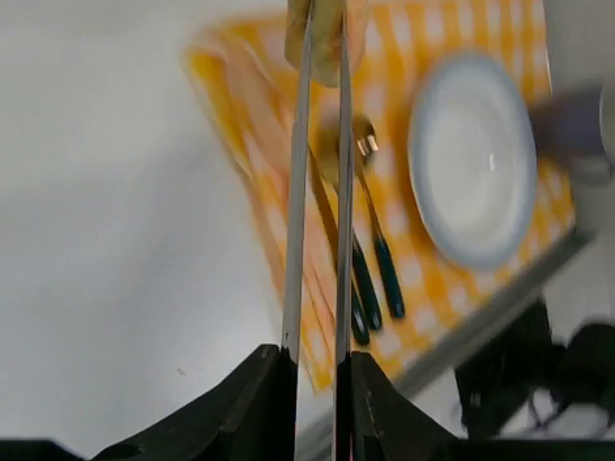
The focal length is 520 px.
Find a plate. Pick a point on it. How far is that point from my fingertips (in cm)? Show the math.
Where the fingertips would meet: at (312, 358), depth ≈ 14.9 cm
Plate: at (470, 136), depth ≈ 52.1 cm
Forward = object depth − fingertip depth = 52.1 − 14.9 = 37.2 cm
Right of the fingertips ≈ 14.6 cm
Down from the fingertips ≈ -18.5 cm
Total distance = √(forward² + right² + down²) = √(37.2² + 14.6² + (-18.5)²) = 44.0 cm
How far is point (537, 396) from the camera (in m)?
0.66
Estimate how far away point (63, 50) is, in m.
0.29
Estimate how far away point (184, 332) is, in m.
0.34
